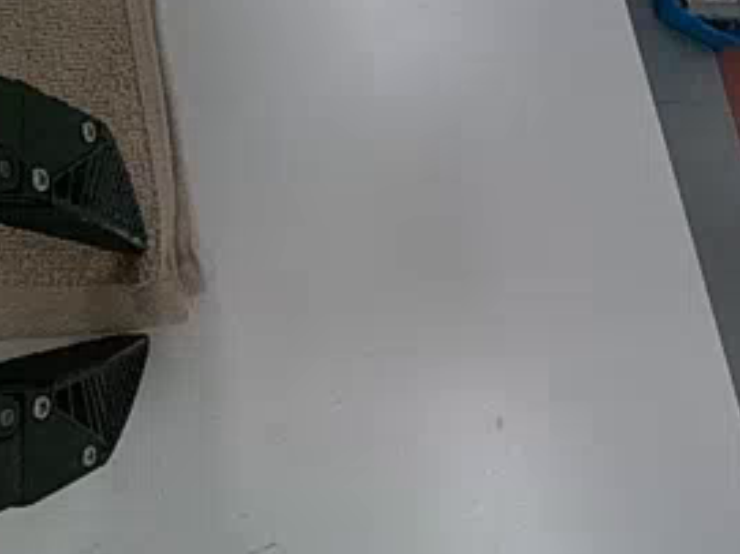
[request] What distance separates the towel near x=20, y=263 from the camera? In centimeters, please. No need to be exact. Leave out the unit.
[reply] 19
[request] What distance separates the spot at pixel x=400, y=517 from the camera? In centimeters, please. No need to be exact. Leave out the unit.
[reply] 23
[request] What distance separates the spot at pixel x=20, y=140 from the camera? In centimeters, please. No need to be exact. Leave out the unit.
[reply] 13
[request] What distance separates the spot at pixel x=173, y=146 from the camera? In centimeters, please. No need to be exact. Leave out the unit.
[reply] 22
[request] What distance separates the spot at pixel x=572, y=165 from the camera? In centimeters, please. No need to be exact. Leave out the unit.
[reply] 31
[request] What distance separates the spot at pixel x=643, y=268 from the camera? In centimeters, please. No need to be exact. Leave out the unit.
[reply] 32
